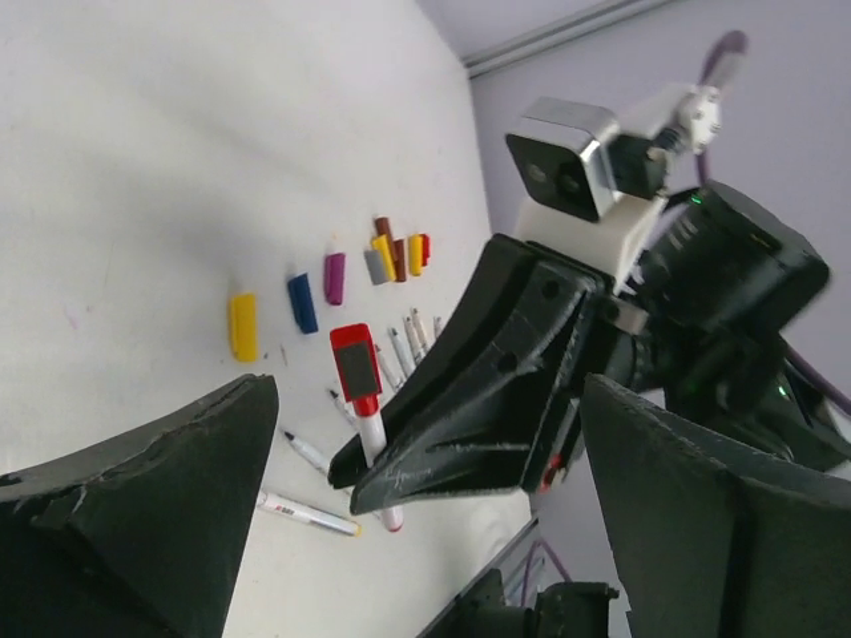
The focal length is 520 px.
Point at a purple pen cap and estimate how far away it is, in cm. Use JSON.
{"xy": [335, 262], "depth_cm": 39.8}
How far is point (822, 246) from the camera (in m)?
0.647
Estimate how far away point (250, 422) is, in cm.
12.9
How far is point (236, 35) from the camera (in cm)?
35.0
